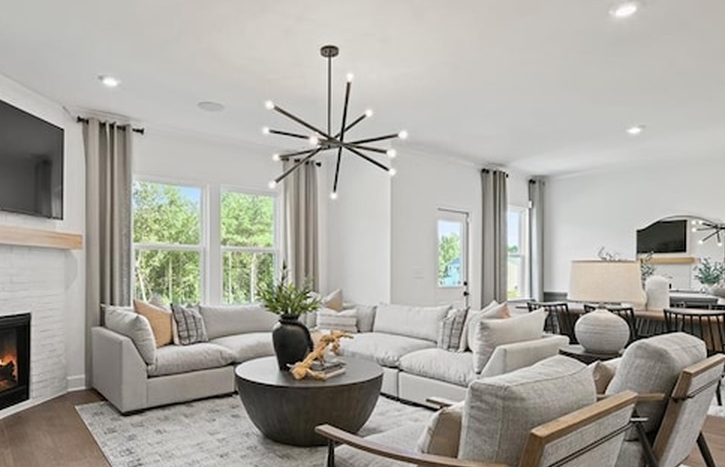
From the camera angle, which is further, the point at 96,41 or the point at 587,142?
the point at 587,142

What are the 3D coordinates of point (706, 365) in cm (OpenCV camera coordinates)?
(143, 56, 212)

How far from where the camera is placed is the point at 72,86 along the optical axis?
154 inches

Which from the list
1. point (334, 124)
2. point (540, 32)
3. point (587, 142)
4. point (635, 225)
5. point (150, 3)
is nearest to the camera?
point (150, 3)

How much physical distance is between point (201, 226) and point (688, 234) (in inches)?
260

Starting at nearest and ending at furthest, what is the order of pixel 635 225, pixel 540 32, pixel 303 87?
pixel 540 32 → pixel 303 87 → pixel 635 225

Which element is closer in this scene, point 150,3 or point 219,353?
point 150,3

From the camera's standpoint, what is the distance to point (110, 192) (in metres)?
4.62

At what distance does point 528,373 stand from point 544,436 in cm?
32

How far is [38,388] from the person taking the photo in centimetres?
388

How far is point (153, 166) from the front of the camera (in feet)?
16.9

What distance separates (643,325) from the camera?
589cm

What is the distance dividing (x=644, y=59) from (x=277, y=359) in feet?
11.5

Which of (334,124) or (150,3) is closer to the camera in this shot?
(150,3)

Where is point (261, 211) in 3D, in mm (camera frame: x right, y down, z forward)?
(-1328, -277, 6138)

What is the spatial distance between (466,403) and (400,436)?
0.74 metres

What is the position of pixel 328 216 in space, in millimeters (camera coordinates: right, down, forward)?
(-494, -235, 6754)

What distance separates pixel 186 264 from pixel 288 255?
51.6 inches

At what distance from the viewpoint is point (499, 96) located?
4562mm

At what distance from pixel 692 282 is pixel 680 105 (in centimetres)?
322

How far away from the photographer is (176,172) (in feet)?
17.5

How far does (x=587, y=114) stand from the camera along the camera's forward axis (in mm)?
5178

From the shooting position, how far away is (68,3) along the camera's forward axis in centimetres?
269
